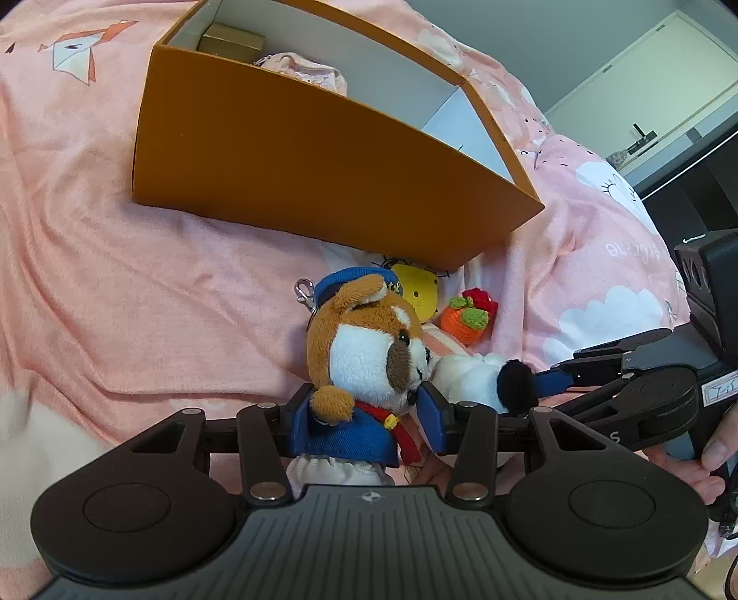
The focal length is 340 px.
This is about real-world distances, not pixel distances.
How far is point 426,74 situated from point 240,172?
276 millimetres

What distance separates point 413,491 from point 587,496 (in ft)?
0.118

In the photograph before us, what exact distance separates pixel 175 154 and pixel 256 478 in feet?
0.569

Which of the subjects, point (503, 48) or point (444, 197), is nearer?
point (444, 197)

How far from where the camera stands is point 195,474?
6.1 centimetres

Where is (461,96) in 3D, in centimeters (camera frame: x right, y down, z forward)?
(10.8, -25.3, 34.3)

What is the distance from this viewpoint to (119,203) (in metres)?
0.164

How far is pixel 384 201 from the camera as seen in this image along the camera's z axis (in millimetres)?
226

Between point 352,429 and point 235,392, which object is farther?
point 235,392

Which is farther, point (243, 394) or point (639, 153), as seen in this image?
point (639, 153)

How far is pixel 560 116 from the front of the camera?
79.38 inches

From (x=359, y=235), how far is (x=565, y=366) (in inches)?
7.10

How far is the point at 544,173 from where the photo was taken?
0.495m

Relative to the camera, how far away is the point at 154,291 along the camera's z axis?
161mm

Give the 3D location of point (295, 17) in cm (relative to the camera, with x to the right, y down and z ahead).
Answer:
(-7.3, -28.5, 24.0)

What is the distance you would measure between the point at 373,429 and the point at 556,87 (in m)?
2.801

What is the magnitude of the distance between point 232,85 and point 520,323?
0.290m

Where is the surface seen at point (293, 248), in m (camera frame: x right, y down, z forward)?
(-0.054, -0.043, 0.235)

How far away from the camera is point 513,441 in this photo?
0.295ft

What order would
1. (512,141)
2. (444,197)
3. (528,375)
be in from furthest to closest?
(512,141) > (444,197) > (528,375)

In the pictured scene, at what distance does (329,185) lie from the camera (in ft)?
0.668

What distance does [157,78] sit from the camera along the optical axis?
111 mm

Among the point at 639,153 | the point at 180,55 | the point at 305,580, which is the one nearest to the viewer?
the point at 305,580
